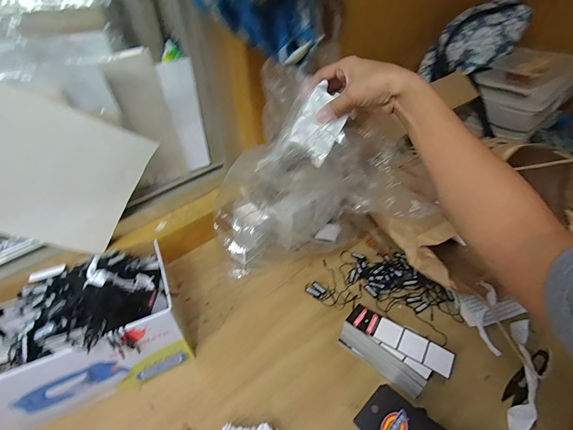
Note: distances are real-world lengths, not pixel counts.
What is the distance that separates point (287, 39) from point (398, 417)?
394 millimetres

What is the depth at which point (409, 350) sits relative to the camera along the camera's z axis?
408 millimetres

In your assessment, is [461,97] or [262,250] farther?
[461,97]

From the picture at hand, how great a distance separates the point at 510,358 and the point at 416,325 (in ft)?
0.401

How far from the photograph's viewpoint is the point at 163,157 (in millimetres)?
531

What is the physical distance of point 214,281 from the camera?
550mm

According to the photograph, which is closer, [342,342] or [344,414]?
[344,414]

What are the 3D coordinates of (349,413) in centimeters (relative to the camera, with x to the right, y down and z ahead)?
(8.0, 25.1, 39.6)

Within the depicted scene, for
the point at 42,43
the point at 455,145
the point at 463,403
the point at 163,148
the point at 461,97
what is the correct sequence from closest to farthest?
the point at 455,145, the point at 42,43, the point at 463,403, the point at 163,148, the point at 461,97

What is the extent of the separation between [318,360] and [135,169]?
39.0 cm

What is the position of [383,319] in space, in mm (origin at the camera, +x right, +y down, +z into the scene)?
(136, 147, 438)

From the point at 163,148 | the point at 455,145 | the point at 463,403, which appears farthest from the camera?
the point at 163,148

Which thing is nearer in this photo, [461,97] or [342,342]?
[342,342]

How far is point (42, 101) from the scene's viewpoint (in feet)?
1.254

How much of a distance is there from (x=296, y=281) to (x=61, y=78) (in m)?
0.434

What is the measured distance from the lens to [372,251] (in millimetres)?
594

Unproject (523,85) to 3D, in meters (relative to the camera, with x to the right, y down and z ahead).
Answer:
(0.513, -0.280, 0.676)

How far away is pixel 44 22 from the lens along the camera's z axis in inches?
14.13

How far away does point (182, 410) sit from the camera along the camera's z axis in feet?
1.327

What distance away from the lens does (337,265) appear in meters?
0.565

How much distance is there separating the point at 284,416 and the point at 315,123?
1.208ft

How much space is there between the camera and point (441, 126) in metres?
0.321

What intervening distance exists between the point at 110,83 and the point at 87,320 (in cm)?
29.3
